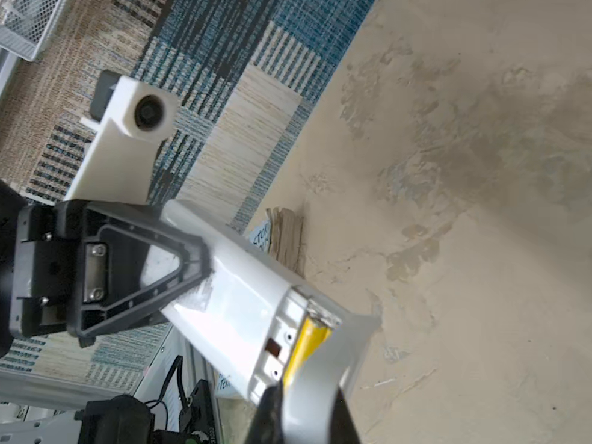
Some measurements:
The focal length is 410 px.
<question>Estimate the camera's range to the cover @ (313,409). (in cm) Use a full sentence.</question>
<answer>The camera is separated from the cover @ (313,409) by 8.1 centimetres.</answer>
<question>Is pixel (379,311) less than 51 centimetres out from the lens? Yes or no?</question>
<answer>Yes.</answer>
<question>Need to know how much deeper pixel (393,179) is than pixel (525,274). (in cm) Use a full sentence.</question>
<answer>Pixel (393,179) is farther from the camera than pixel (525,274) by 13.8 centimetres.</answer>
<question>If you measured from the camera, how much farther would pixel (11,56) be than pixel (505,150) in cm? Use a full sentence.</question>
<answer>The distance from the camera to pixel (11,56) exceeds that to pixel (505,150) by 20.4 centimetres.</answer>
<question>Please report the distance between the lens and pixel (199,429). (in cm) Use a full sentence.</question>
<answer>The distance between the camera and pixel (199,429) comes out to 54.8 centimetres.</answer>
<question>From this vantage point, how far off is pixel (254,77) in cm? Use a full sentence.</question>
<answer>The estimated depth of pixel (254,77) from the camera is 64.2 centimetres.</answer>
<question>I want to know how far pixel (199,429) is from the cover @ (313,409). (in cm) Use a full sentence.</question>
<answer>Between pixel (199,429) and the cover @ (313,409), the distance is 52.8 centimetres.</answer>
